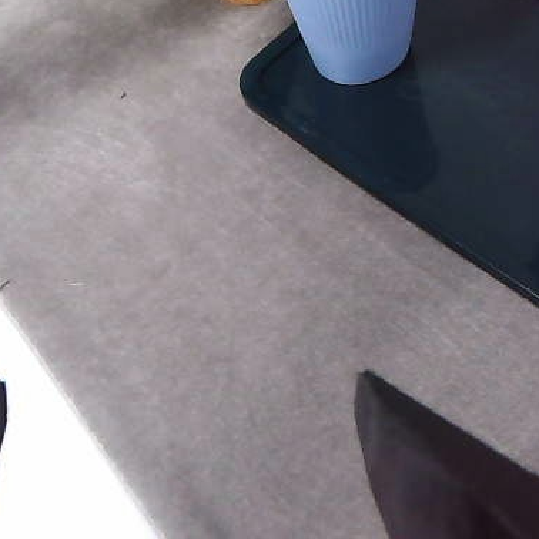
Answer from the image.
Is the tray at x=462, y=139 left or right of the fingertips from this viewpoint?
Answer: Right.
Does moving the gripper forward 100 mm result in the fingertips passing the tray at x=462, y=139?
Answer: No.
